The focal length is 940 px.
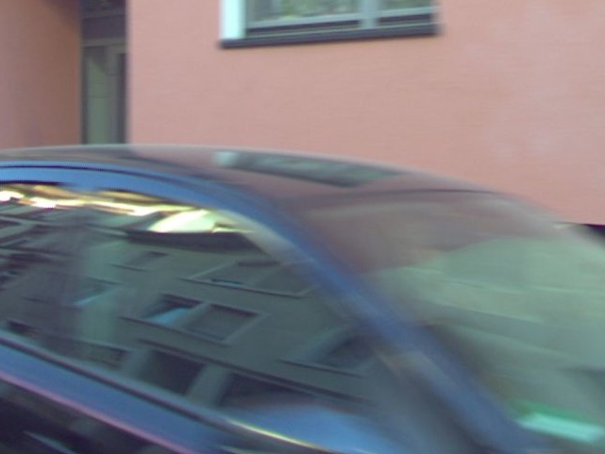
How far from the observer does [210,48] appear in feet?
23.8

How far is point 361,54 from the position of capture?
6.47 m

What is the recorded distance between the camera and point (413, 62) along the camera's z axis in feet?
20.4

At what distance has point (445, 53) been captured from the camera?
6.09 m

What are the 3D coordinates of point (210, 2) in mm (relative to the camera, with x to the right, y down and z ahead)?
(-716, -1712, 7236)

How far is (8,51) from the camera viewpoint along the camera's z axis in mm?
9185

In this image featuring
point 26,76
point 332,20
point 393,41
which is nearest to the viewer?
point 393,41

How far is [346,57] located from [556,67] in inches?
57.7

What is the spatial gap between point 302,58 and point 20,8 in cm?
395

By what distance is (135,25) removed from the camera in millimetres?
7720

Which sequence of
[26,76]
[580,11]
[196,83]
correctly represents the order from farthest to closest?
[26,76], [196,83], [580,11]

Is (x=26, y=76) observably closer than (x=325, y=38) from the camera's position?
No

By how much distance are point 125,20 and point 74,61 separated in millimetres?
784

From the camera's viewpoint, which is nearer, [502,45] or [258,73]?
[502,45]

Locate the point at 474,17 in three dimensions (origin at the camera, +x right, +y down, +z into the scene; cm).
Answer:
(108, -129, 595)

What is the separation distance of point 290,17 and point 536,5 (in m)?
2.27

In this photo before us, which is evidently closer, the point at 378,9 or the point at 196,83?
the point at 378,9

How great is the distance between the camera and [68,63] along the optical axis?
9.84 meters

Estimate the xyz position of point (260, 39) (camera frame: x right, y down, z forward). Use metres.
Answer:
(-0.33, -1.42, 7.25)

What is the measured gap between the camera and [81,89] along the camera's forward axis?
10004 mm

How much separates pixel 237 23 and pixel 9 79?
3.19 m

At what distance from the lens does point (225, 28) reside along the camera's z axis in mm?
7138

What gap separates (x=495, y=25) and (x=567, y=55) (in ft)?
1.58
